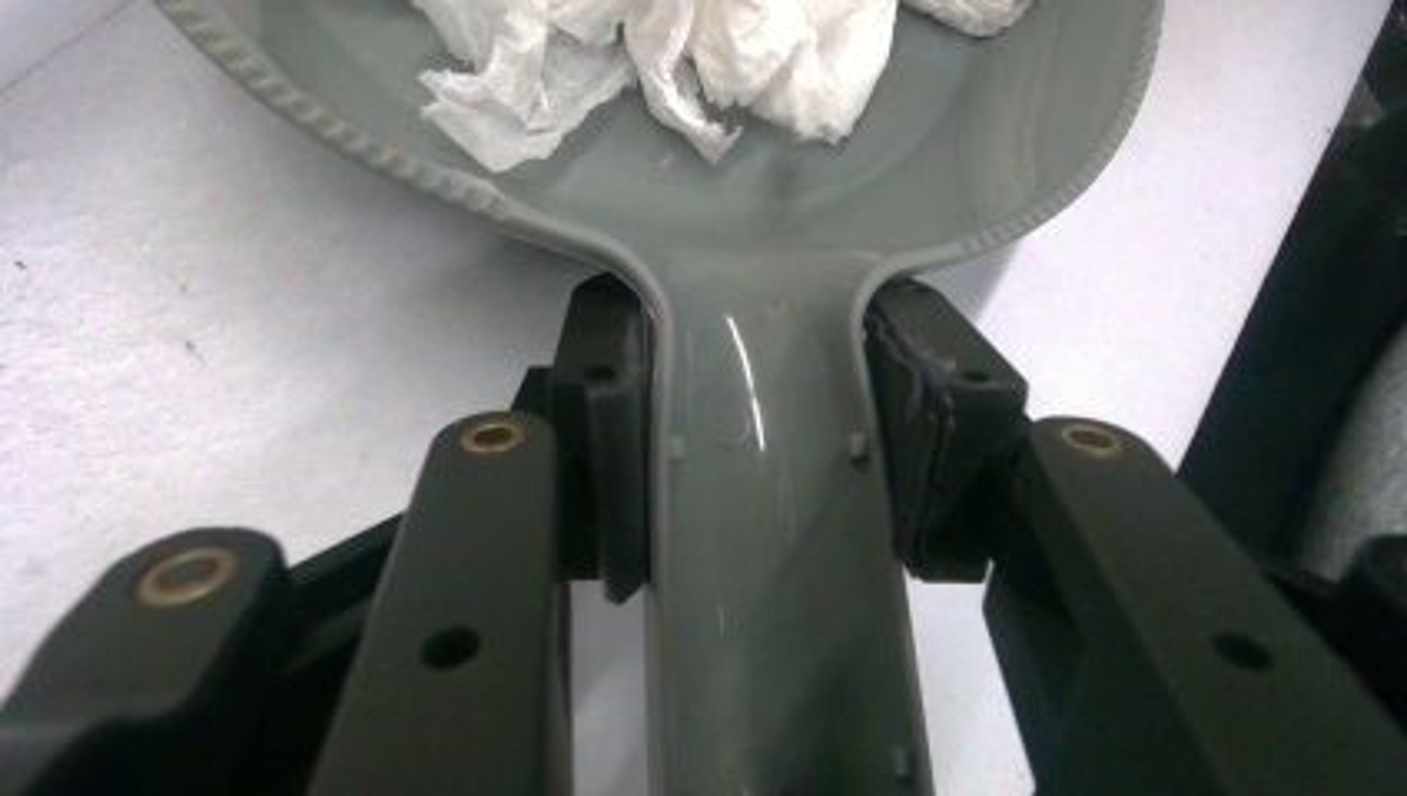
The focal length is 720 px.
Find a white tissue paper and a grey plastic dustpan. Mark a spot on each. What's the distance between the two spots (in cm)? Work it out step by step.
White tissue paper: pixel (774, 58), depth ≈ 11.9 cm
Grey plastic dustpan: pixel (754, 243), depth ≈ 11.3 cm
Offset in the image plane ≈ 3.2 cm
Depth offset = 11.9 − 11.3 = 0.6 cm
Total distance = √(offset in the image plane² + depth offset²) = √(3.2² + 0.6²) = 3.3 cm
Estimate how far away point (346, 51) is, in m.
0.108
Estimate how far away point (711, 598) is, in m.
0.080
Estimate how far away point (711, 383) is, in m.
0.092
